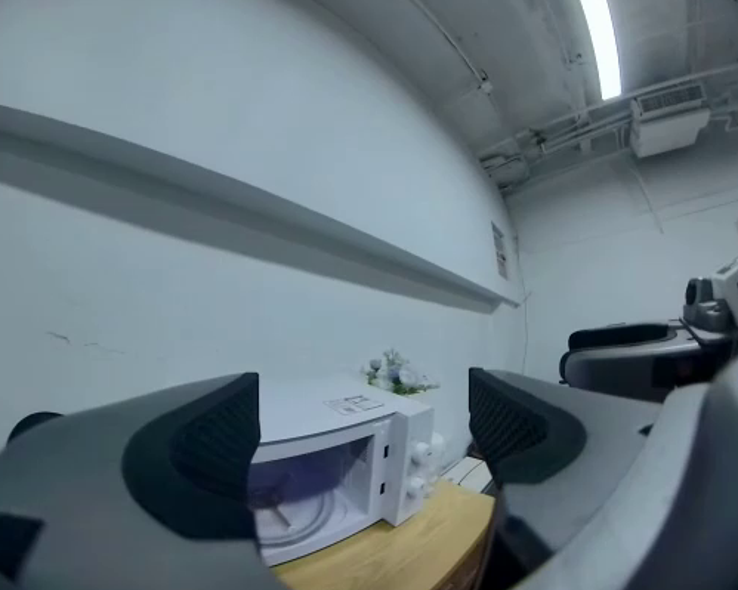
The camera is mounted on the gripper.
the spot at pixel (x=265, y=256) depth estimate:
2 ft.
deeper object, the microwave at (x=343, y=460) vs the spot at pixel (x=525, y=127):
The spot at pixel (x=525, y=127).
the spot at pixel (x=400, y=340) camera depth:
4 ft.
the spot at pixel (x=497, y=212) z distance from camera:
8 ft.
